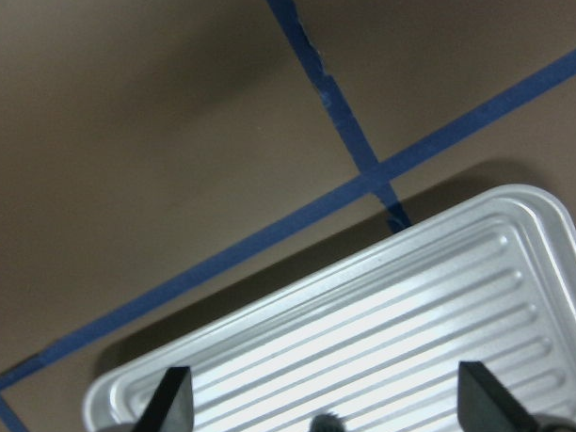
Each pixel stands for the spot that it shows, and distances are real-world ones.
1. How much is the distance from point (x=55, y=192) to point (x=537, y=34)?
23.8 centimeters
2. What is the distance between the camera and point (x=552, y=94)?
Point (x=552, y=94) sits about 19.6 centimeters away.
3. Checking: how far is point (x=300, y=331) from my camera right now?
I'd say 22.3 centimeters.
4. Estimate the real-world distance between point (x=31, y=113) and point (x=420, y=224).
Close to 19.4 centimeters.
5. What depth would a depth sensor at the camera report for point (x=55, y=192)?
22.0 centimeters or so.
